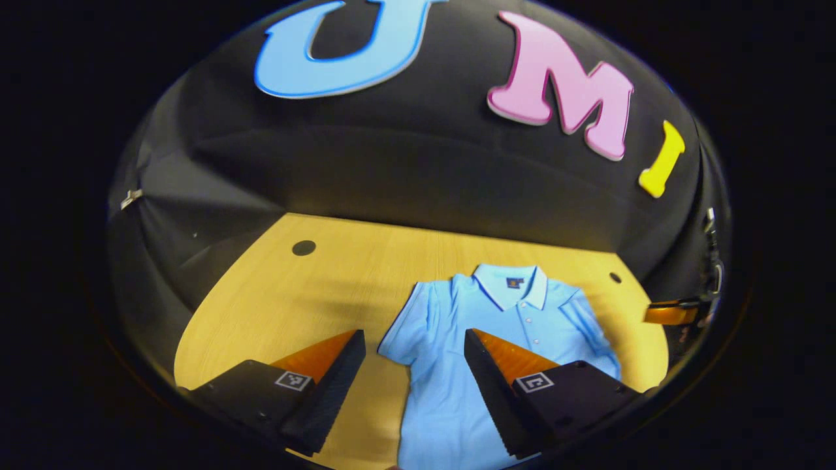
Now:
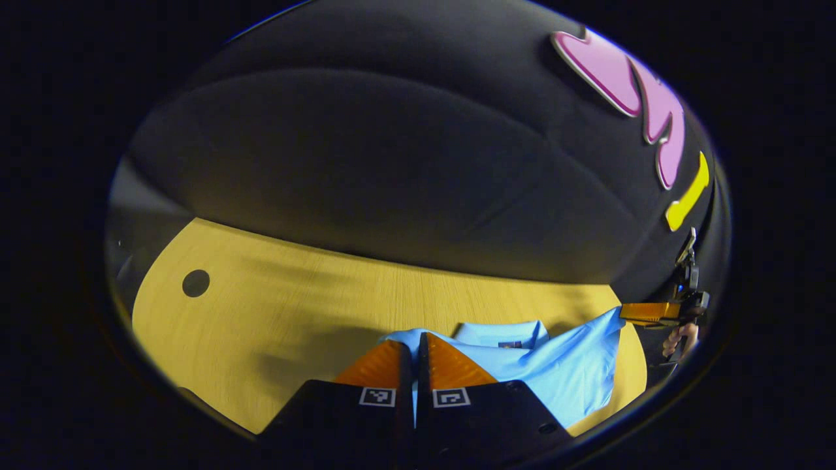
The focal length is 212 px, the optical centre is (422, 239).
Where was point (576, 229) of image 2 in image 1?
[544, 199]
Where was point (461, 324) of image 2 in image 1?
[479, 265]
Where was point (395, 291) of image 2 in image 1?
[438, 247]
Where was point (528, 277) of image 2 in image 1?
[529, 241]
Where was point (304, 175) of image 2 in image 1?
[388, 179]
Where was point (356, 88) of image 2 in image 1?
[413, 141]
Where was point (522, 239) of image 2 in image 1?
[509, 208]
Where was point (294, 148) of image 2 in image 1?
[385, 166]
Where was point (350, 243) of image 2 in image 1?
[410, 219]
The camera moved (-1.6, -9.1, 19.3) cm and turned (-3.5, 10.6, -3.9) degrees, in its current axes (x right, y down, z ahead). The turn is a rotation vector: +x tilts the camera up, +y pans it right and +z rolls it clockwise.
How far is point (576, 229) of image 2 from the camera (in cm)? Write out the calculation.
In image 1: (544, 199)
Lens distortion: too large to triangulate
Depth ≈ 22.7 cm
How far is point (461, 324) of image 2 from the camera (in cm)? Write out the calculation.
In image 1: (479, 265)
Lens distortion: too large to triangulate
Depth ≈ 26.2 cm
